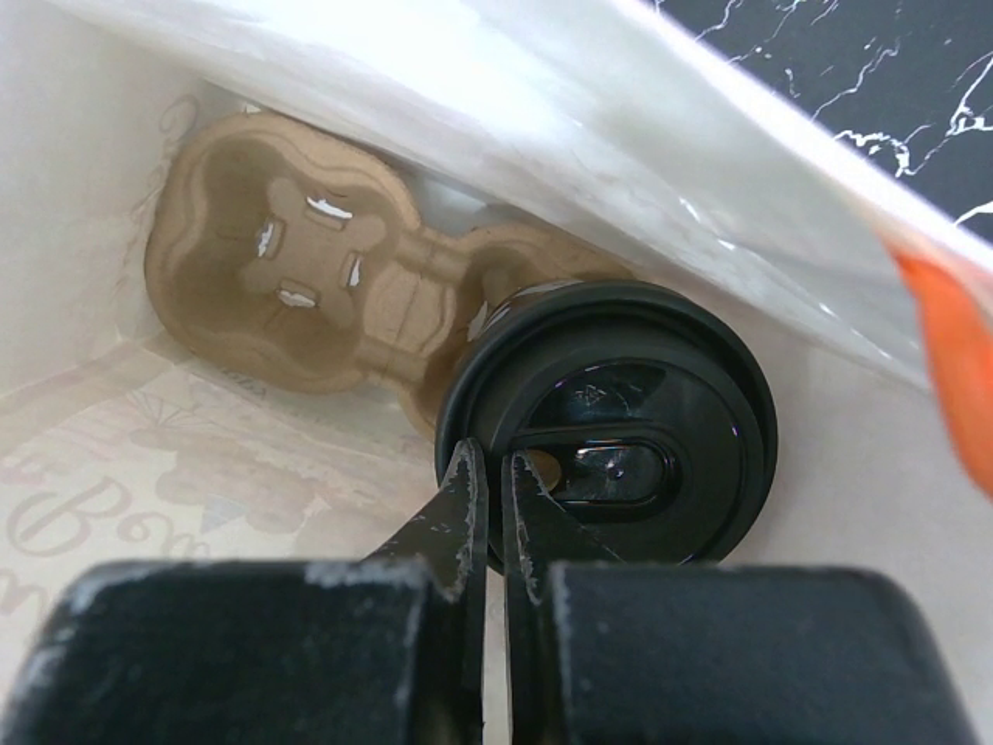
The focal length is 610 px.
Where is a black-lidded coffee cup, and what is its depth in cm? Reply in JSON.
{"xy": [621, 419], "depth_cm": 14.7}
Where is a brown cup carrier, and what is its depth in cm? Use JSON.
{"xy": [295, 264], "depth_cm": 28.9}
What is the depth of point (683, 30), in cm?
27.3
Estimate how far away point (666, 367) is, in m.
0.143
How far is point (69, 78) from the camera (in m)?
0.173
